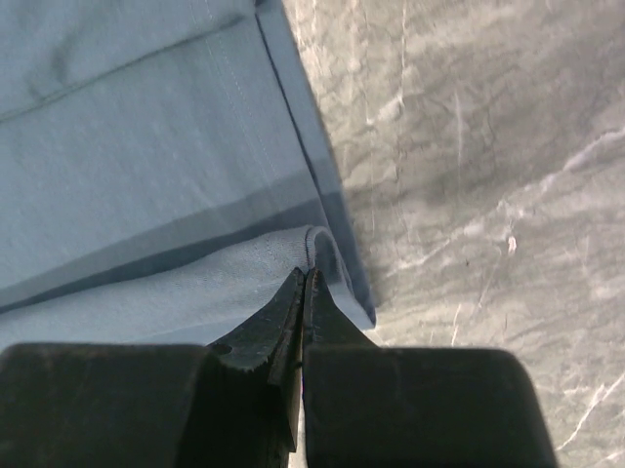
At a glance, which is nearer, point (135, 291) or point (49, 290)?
point (135, 291)

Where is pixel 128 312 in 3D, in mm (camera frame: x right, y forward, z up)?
(-102, 203, -43)

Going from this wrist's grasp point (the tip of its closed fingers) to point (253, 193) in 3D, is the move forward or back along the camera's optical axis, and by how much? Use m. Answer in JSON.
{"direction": "forward", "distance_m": 0.026}

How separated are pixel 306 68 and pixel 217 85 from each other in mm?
37

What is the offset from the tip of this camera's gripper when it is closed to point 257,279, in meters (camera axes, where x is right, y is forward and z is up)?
(-0.023, 0.021, -0.003)

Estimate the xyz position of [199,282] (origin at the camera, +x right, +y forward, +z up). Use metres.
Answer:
(-0.058, 0.184, -0.024)

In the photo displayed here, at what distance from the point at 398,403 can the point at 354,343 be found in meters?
0.050

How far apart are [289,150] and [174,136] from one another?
5.1 centimetres

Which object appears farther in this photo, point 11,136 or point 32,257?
point 32,257

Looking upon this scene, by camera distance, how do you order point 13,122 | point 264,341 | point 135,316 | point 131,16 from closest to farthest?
1. point 264,341
2. point 131,16
3. point 13,122
4. point 135,316

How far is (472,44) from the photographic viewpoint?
13.8cm

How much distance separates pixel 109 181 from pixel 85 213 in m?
0.026

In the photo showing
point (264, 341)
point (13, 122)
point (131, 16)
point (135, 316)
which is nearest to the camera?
point (264, 341)

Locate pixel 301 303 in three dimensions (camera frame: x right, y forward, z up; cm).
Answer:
(-0.5, 10.9, -2.0)

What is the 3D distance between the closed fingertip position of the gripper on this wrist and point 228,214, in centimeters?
5.7

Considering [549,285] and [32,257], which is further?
[32,257]

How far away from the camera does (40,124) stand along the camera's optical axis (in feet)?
0.561

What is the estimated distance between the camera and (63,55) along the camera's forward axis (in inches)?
5.99

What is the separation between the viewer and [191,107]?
0.159 metres

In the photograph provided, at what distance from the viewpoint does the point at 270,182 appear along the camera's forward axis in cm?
17.2

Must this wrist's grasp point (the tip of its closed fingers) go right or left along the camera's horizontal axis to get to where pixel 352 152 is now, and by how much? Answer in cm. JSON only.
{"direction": "right", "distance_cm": 1.9}

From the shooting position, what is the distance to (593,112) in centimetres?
14.4

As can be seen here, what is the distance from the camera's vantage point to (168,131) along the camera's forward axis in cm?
16.6

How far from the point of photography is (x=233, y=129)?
16.2cm

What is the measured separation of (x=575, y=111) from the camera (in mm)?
144

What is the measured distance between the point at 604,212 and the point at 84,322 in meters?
0.265

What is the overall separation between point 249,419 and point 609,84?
16.4 centimetres
